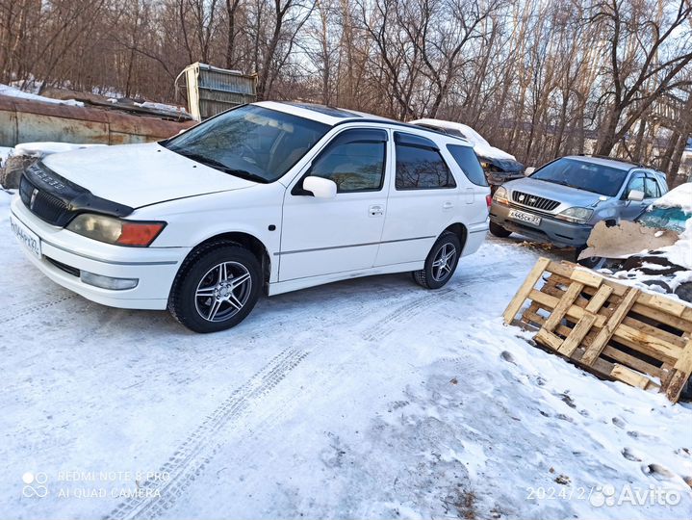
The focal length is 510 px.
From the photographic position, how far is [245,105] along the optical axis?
5.27 meters

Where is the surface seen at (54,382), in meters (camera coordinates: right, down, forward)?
(-1.73, 0.73, 3.00)

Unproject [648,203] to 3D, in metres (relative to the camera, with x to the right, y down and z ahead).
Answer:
(5.46, -1.02, 9.16)

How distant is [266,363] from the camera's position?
363cm

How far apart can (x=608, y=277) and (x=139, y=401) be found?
433 centimetres

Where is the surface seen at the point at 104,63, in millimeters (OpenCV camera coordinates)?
(-9462, -7709, 19844)

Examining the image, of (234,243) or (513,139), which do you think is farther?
(513,139)

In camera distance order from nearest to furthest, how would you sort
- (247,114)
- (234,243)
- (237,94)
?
(234,243), (247,114), (237,94)

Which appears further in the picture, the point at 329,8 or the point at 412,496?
the point at 329,8

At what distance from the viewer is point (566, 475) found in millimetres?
3012

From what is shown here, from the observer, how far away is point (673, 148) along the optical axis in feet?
82.0

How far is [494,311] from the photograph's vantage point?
5.51 metres

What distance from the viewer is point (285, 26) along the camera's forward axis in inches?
687

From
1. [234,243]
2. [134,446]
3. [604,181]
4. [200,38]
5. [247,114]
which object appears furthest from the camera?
[200,38]

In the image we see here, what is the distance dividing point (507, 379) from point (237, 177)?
268 cm

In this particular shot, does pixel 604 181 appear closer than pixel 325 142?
No

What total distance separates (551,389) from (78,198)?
12.4ft

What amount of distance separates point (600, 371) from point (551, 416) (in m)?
1.04

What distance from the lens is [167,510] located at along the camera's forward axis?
231 centimetres

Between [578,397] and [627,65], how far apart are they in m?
20.4

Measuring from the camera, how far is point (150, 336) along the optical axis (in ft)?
12.2

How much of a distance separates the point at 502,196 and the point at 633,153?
20.8m

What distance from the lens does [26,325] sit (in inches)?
139
